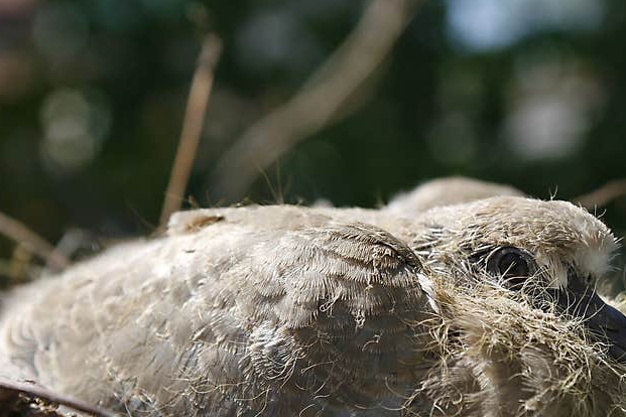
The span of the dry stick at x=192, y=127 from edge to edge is 0.005 m.
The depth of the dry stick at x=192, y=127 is 0.318 m.
